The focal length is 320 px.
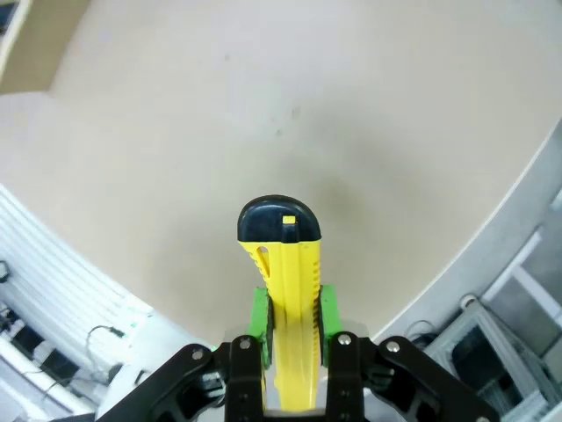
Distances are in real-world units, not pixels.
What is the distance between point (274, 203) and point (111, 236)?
0.935 ft

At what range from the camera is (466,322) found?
122.5 centimetres

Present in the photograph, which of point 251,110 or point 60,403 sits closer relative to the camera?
point 251,110

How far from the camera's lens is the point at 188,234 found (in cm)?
32.1

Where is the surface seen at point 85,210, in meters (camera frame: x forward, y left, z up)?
(0.325, 0.229, 0.008)

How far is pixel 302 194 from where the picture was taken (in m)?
0.296

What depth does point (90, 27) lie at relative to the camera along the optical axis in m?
0.246

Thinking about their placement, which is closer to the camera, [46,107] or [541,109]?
[541,109]

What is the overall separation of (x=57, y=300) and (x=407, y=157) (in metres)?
0.715

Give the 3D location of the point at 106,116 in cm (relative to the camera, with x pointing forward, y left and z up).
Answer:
(28.2, 17.9, 10.4)

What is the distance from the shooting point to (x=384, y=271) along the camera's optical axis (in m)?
0.318

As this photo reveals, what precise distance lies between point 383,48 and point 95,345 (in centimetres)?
75.9

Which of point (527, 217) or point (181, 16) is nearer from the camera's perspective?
point (181, 16)

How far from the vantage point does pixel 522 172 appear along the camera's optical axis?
267mm

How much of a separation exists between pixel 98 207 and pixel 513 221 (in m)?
1.484

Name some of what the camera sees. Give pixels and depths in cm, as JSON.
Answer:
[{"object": "knife", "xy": [285, 291], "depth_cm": 13.2}]

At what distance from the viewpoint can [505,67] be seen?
0.230 metres

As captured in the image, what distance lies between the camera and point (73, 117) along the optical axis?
0.284m
